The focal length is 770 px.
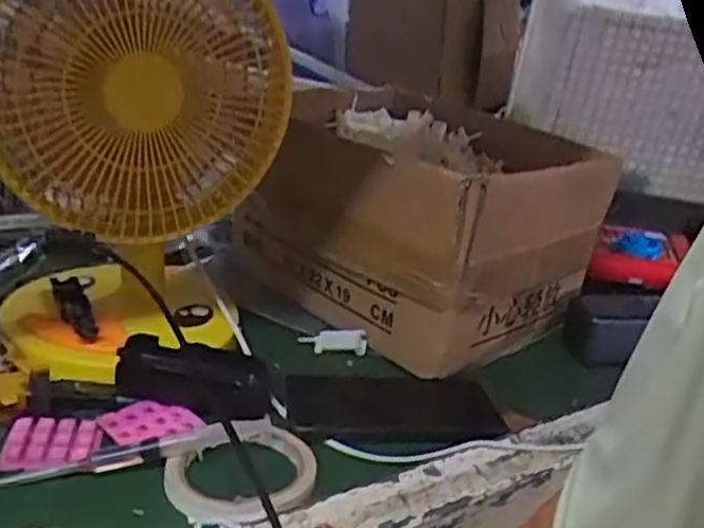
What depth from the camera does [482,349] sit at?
0.673 metres

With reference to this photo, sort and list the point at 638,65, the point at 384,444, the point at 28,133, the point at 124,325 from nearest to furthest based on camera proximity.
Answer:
the point at 28,133, the point at 384,444, the point at 124,325, the point at 638,65

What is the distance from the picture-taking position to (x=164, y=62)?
553 mm

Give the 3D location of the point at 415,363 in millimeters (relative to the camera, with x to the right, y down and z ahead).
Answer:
(53, 82, 640)

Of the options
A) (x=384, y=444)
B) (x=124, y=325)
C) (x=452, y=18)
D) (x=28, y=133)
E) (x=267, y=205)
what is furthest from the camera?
(x=452, y=18)

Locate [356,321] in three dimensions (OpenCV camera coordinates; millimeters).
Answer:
(4, 51, 690)

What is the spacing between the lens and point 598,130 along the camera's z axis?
48.24 inches

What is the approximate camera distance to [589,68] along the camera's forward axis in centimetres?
118.8

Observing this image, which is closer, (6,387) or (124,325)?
(6,387)

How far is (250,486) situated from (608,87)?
921 mm

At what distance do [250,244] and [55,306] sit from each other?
0.199m

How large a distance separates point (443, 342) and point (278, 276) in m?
0.181

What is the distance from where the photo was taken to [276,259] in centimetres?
74.6

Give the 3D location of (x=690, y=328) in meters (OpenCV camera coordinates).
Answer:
(0.122, 0.023, 0.278)

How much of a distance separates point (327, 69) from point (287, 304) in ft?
3.484

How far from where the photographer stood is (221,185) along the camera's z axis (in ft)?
1.946

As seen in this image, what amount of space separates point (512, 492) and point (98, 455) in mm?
274

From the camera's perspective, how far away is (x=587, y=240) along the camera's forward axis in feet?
2.447

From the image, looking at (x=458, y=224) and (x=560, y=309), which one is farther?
(x=560, y=309)

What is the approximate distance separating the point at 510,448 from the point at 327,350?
0.630 ft

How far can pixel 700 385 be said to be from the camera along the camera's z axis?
0.272m

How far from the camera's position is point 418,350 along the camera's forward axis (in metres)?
0.636
